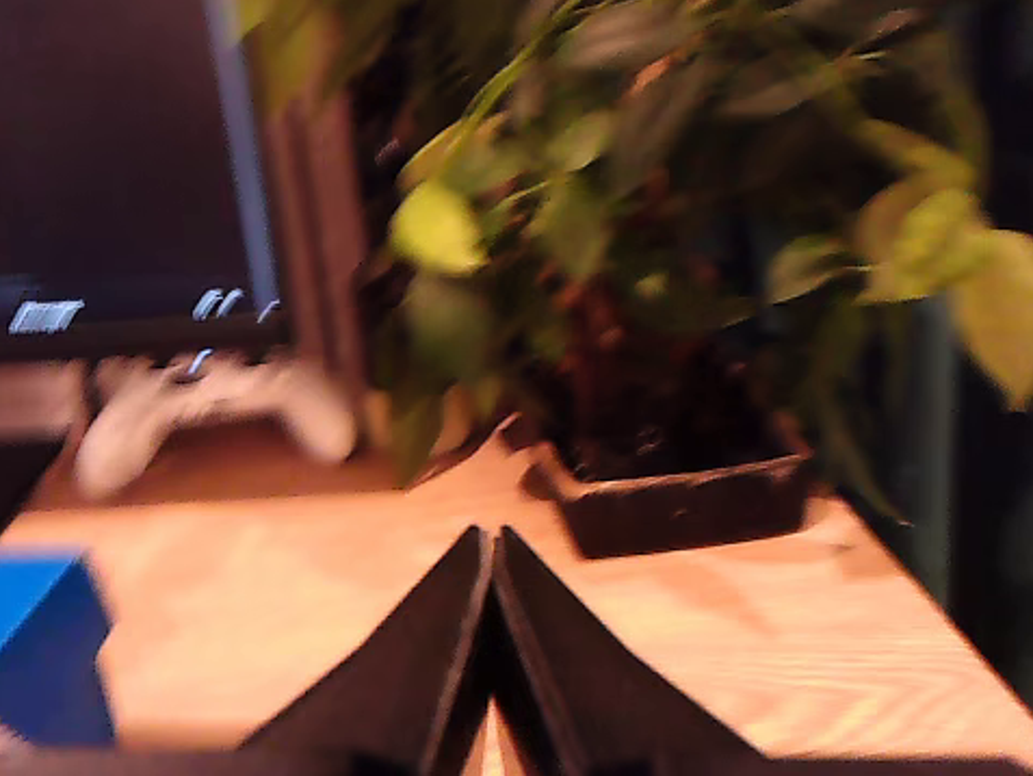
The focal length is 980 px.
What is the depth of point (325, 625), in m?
0.447
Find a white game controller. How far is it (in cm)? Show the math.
Position in the image: (193, 391)
Opposite edges: (87, 434), (344, 396)
Size in pixels = √((344 - 87)² + (434 - 396)²) = 260 px
Actual size ≈ 15.0 cm
Depth = focal length · actual size / size in pixels = 980 · 15.0 / 260 = 56.5 cm
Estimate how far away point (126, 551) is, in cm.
51.3
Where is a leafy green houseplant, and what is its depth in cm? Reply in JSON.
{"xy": [657, 55], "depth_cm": 37.9}
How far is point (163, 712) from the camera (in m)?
0.403
